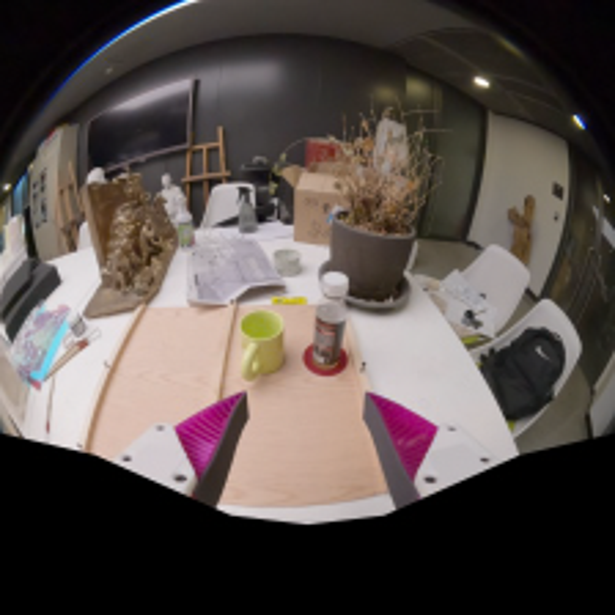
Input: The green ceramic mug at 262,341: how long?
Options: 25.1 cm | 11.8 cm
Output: 11.8 cm
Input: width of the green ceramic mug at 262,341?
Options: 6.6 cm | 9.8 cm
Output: 6.6 cm
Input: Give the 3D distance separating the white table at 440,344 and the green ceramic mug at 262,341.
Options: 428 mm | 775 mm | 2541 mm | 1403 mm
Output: 428 mm
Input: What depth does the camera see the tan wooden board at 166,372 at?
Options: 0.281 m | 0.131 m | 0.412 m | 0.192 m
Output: 0.412 m
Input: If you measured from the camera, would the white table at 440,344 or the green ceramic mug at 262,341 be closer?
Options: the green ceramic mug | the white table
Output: the green ceramic mug
